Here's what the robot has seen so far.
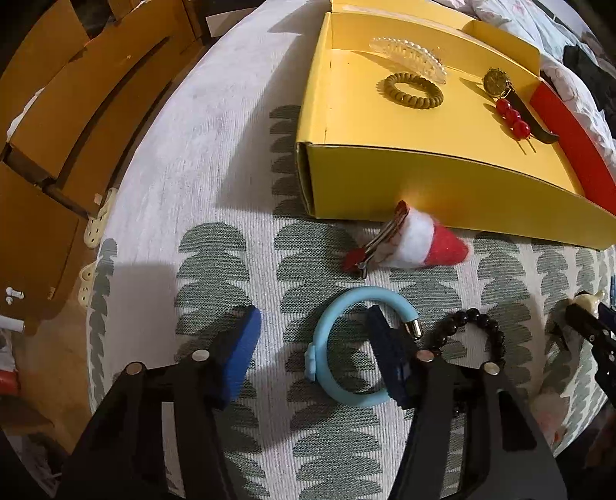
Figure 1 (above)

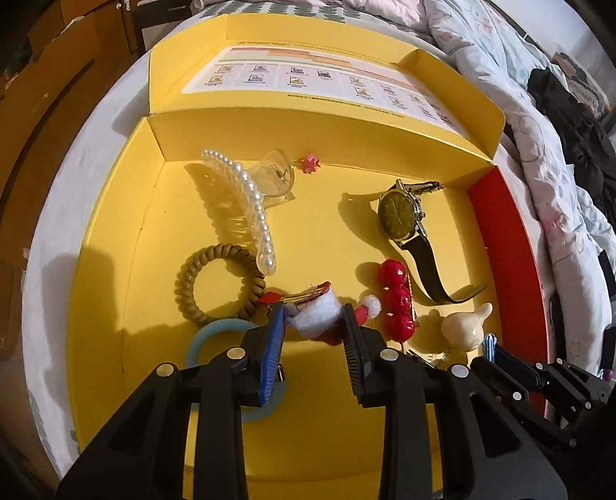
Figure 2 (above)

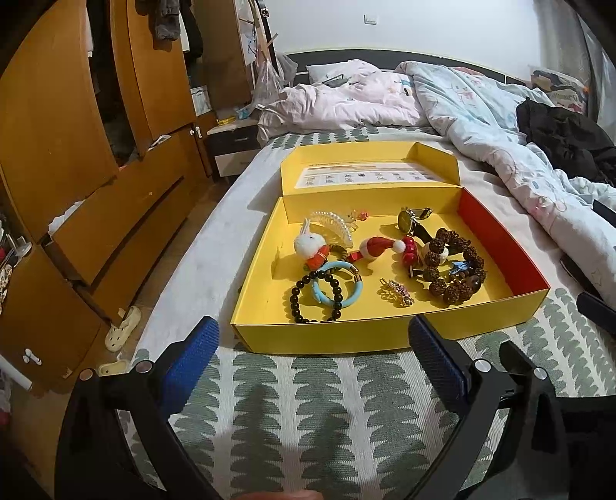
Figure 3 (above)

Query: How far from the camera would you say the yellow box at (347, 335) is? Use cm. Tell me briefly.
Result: It's roughly 19.6 cm from the lens.
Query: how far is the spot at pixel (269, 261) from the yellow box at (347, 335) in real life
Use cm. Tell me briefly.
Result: Roughly 15.4 cm.
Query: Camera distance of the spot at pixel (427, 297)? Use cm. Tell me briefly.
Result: 24.5 cm from the camera.
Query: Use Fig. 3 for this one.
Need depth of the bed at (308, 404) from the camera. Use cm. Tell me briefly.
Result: Maybe 19.1 cm.
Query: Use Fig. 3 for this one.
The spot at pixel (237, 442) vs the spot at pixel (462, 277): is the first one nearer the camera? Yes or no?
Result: Yes
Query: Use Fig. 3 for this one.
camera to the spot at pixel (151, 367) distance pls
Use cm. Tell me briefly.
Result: That's 6.3 cm.
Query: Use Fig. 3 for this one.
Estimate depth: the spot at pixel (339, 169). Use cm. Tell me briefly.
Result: The camera is 50.1 cm from the spot at pixel (339, 169).
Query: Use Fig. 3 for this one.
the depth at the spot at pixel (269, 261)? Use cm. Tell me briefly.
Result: 31.0 cm or so.
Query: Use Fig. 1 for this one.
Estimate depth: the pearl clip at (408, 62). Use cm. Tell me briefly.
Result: 17.6 cm, roughly.
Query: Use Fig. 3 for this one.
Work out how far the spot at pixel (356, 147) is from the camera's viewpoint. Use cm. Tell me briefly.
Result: The depth is 57.4 cm.
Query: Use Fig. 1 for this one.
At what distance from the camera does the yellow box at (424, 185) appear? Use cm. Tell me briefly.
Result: 9.2 cm, roughly.
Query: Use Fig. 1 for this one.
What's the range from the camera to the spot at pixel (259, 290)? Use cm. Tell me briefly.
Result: 12.4 cm.
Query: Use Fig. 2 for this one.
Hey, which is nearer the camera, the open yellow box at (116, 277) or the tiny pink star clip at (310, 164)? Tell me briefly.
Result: The open yellow box is closer to the camera.
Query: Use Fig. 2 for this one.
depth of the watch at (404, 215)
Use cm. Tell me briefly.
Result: Approximately 15.2 cm.
